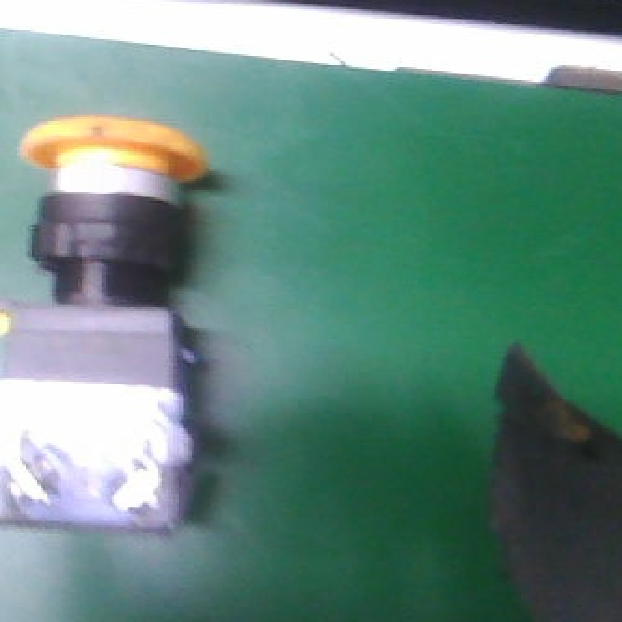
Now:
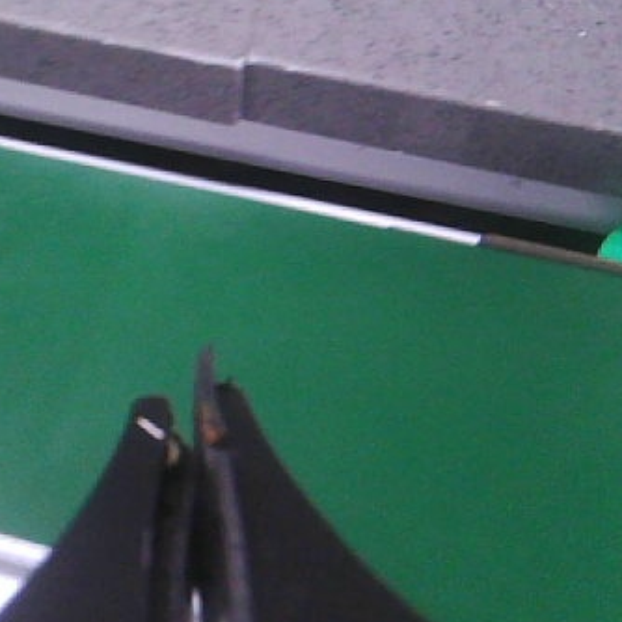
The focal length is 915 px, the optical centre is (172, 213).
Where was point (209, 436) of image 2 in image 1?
on the gripper
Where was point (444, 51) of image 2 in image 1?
out of view
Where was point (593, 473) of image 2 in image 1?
out of view
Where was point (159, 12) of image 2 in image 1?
out of view
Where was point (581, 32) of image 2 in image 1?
out of view
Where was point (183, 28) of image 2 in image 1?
out of view
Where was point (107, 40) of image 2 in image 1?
out of view
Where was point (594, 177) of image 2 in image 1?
out of view
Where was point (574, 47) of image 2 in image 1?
out of view
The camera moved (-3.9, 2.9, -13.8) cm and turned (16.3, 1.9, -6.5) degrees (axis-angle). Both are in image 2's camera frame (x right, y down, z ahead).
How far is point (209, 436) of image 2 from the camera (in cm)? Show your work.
In image 1: it moves with the camera, so can't triangulate
Depth by eye ≈ 9.8 cm
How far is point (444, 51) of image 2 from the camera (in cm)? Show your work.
In image 1: out of view, so can't triangulate
Depth by eye ≈ 37.7 cm
